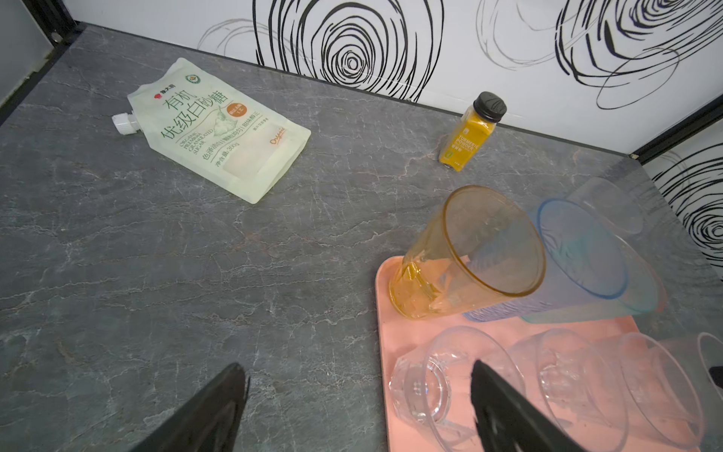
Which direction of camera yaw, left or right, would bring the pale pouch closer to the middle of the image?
left
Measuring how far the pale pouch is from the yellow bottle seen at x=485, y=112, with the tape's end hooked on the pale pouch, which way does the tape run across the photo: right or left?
right
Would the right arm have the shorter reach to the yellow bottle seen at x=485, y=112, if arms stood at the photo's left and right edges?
yes
